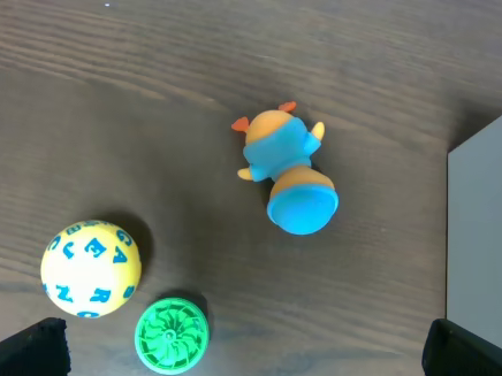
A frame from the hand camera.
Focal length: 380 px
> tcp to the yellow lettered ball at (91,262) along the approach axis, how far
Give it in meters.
Approx. 0.125 meters.
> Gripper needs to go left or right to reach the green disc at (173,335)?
My answer: left.
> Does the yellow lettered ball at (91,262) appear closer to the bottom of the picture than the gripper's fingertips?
No.
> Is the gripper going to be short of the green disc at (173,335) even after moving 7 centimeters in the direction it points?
Yes.
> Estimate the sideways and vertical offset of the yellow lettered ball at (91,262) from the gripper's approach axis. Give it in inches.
The gripper should go 3.7 inches left and 2.5 inches down.
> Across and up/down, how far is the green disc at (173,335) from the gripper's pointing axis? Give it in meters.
To line the gripper up with the green disc at (173,335) in its own frame, it should move 0.047 meters left and 0.121 meters down.
